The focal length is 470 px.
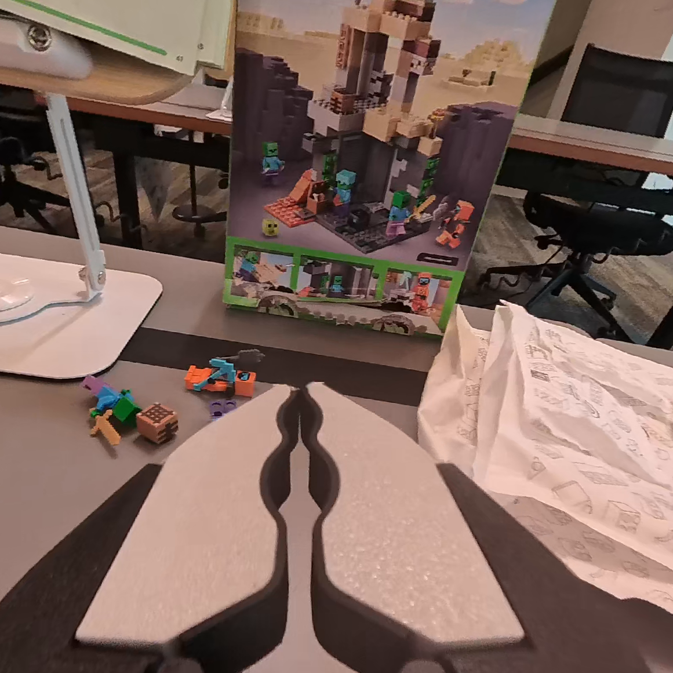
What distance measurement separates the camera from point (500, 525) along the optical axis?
79 millimetres

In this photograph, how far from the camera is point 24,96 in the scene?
164.0 centimetres

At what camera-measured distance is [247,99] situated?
0.345m

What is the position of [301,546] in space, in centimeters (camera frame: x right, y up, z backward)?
(-1.7, -10.1, -20.9)

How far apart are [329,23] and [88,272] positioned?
0.231 metres

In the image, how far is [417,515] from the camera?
8.0cm

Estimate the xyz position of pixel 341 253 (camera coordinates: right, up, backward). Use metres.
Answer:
(0.001, 0.061, -0.386)

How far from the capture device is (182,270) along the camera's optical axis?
45.8 cm

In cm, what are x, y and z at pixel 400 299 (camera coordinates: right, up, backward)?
(5.0, 2.6, -40.2)

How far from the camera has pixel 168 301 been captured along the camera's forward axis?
0.398 metres

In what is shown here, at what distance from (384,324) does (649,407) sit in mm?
200

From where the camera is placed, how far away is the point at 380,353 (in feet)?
1.256

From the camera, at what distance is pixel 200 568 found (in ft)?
0.218

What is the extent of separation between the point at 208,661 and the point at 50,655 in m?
0.021

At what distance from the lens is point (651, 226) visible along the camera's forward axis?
191.0 cm
